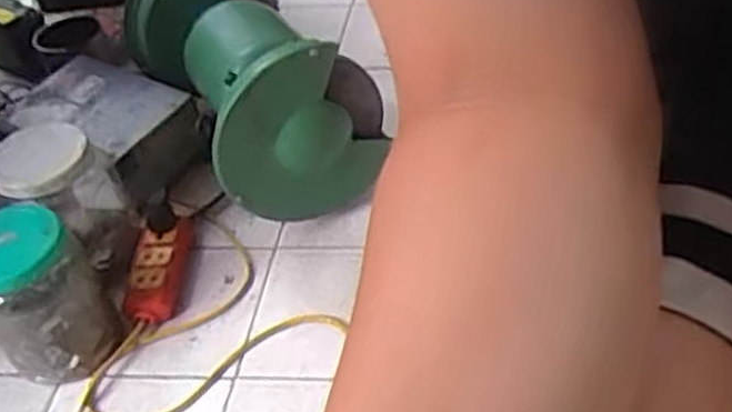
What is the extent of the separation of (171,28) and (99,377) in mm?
445

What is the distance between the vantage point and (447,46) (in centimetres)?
26.1

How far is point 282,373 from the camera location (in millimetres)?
935

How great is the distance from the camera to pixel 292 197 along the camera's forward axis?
1.00 metres

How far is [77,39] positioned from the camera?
4.160 ft

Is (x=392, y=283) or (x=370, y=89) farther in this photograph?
(x=370, y=89)

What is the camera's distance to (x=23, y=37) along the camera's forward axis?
137.8 centimetres

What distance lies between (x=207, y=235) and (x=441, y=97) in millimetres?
835

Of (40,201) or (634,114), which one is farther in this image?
(40,201)

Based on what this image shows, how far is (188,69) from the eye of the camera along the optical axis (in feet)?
3.55

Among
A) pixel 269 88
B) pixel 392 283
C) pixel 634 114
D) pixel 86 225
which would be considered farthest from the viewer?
pixel 86 225

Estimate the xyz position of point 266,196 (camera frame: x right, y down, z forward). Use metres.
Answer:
(-0.111, -0.011, 0.974)

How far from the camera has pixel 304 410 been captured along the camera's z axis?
0.90 metres

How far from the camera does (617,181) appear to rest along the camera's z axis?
0.26m

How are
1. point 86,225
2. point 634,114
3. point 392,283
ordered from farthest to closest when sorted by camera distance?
point 86,225
point 634,114
point 392,283

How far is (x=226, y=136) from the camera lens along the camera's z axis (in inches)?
36.10

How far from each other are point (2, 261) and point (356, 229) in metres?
0.41

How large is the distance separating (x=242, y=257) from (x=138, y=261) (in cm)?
11.9

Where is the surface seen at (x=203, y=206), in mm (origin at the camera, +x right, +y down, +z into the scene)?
(-205, 1, 1117)

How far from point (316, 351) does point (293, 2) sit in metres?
0.83

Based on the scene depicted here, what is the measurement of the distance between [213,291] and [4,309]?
0.735 feet

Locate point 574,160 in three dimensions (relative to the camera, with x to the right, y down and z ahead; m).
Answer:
(0.063, -0.014, 0.253)

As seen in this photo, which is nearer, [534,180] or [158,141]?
[534,180]
